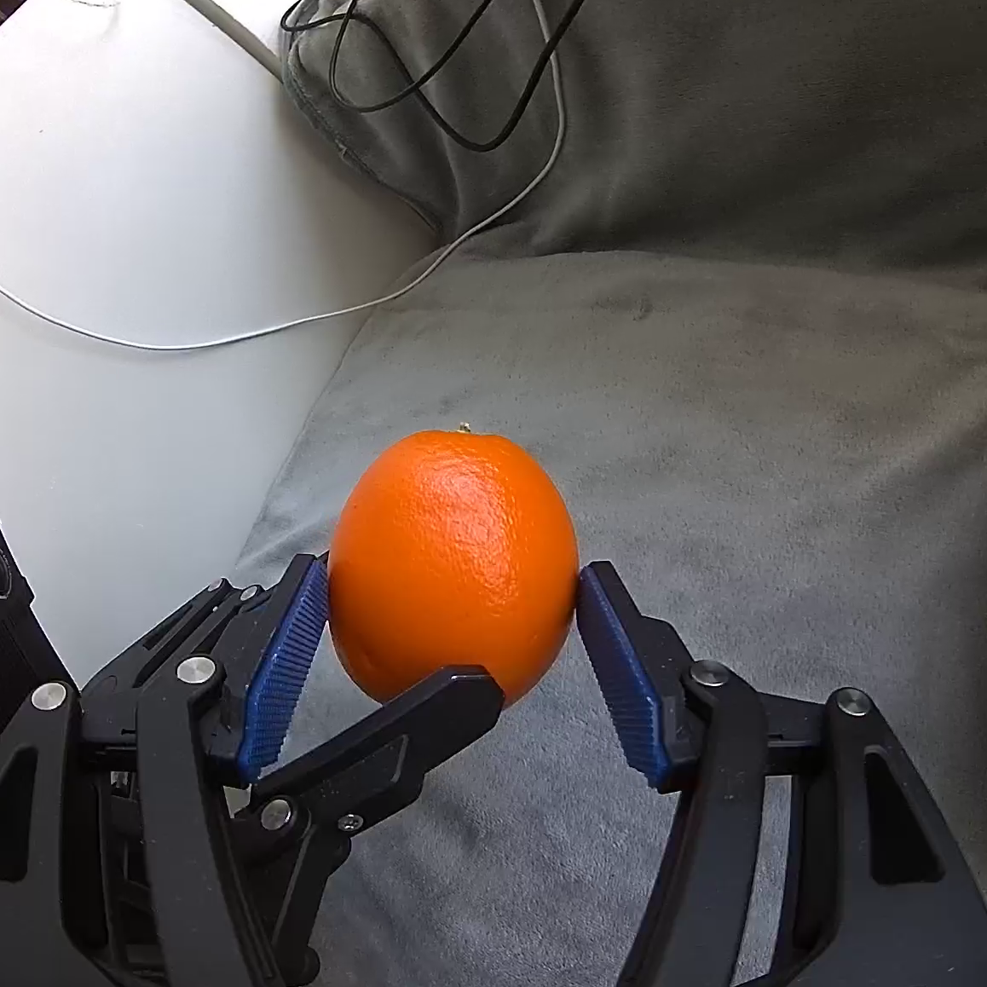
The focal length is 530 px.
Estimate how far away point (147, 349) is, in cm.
30.6
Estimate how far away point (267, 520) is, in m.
0.367
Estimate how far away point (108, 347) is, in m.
0.287
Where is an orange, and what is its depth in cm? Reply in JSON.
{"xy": [454, 537], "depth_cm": 10.5}
